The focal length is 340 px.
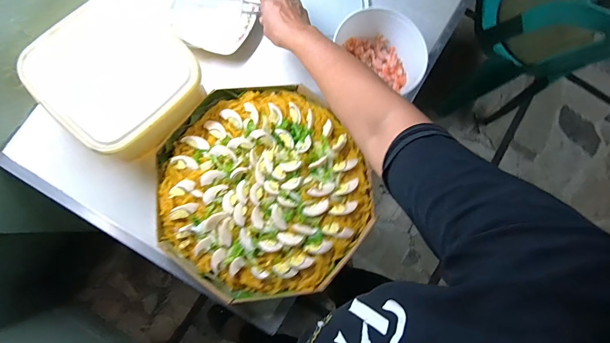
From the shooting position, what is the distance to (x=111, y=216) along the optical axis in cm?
58.1

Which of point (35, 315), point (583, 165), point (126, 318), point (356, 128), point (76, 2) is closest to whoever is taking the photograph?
point (356, 128)

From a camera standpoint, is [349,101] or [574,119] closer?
[349,101]

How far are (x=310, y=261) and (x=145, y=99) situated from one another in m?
0.386

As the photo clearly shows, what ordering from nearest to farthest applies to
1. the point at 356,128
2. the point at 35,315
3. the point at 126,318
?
1. the point at 356,128
2. the point at 35,315
3. the point at 126,318

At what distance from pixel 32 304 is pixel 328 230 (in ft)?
3.289

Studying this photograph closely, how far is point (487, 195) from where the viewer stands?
0.795 ft

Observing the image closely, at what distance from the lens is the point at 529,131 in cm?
140.9

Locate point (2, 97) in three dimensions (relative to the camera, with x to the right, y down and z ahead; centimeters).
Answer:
(-47.4, -11.7, 52.8)

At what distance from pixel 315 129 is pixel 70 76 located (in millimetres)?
391

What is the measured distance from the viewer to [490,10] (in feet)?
3.562

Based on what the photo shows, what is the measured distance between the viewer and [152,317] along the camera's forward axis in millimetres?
1230

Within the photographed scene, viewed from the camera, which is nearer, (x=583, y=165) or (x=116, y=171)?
(x=116, y=171)

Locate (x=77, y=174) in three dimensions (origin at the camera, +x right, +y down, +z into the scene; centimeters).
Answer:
(-39.4, 0.6, 58.4)

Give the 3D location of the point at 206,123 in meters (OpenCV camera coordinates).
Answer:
(-0.169, -0.083, 0.578)

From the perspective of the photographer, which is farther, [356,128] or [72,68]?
[72,68]

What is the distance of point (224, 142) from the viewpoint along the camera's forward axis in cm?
57.3

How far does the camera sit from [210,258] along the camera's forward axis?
1.789ft

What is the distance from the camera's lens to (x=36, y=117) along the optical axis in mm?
581

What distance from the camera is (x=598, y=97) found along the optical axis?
1.435 m

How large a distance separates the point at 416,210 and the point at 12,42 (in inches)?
23.81

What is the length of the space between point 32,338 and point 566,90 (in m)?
2.102

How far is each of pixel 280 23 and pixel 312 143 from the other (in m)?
0.200
